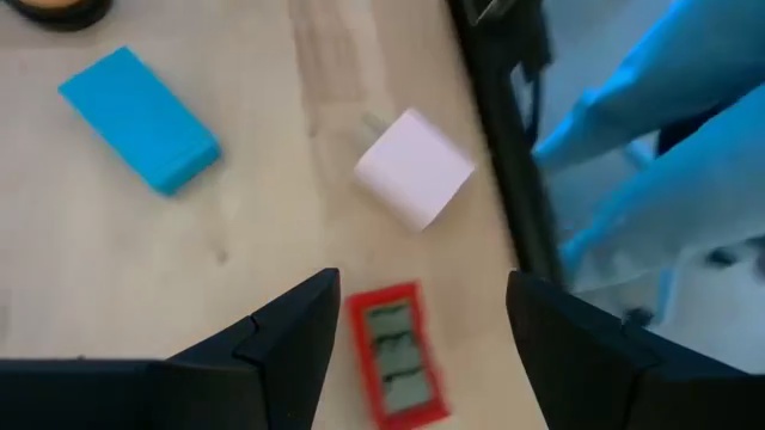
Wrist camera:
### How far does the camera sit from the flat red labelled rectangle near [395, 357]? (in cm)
The camera is 17.3 cm from the flat red labelled rectangle near [395, 357].

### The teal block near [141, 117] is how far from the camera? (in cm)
The camera is 16.9 cm from the teal block near [141, 117].

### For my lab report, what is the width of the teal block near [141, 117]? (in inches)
1.4 in or so.

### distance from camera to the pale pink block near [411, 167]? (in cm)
The depth is 17.9 cm.

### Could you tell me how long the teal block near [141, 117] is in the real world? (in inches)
Approximately 2.6 in.

